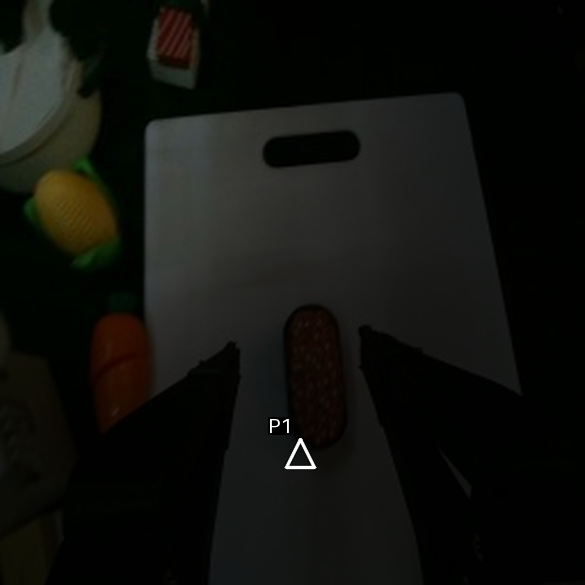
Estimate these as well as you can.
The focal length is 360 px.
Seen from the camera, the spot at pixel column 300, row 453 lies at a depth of 20.8 centimetres.
